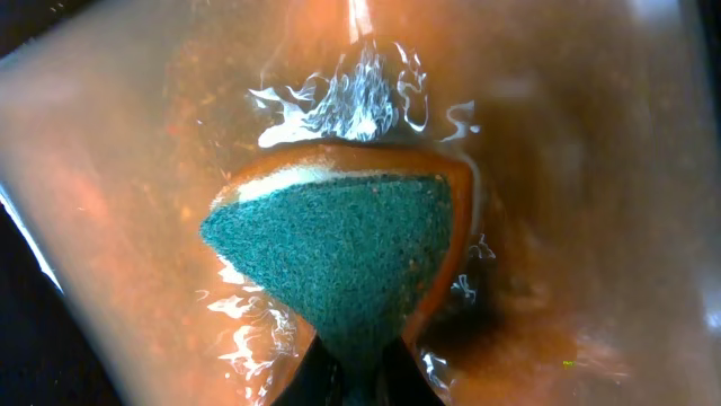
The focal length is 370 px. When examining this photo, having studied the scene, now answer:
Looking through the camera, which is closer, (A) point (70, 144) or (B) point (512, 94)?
(B) point (512, 94)

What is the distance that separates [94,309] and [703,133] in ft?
0.540

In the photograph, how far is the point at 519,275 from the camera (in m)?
0.083

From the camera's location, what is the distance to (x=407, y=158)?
7.8cm

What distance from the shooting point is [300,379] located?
0.062 meters

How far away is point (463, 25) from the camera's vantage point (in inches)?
2.84

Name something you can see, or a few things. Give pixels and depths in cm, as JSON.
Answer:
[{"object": "green scouring sponge", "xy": [337, 254], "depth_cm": 7.1}]

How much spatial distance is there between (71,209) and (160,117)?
0.044 meters

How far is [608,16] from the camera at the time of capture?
6.9 centimetres

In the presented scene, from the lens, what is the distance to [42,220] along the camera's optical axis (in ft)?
0.360

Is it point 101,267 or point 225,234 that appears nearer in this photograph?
point 225,234

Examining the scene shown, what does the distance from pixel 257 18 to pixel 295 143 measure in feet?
0.094

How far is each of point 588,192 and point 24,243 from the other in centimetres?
15.7

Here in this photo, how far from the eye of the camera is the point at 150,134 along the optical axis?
9.5 cm

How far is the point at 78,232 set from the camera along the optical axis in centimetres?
10.8

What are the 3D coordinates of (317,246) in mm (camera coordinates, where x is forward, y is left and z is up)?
(72, 8, -9)

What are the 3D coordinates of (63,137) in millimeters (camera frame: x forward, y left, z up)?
(100, 81, 18)
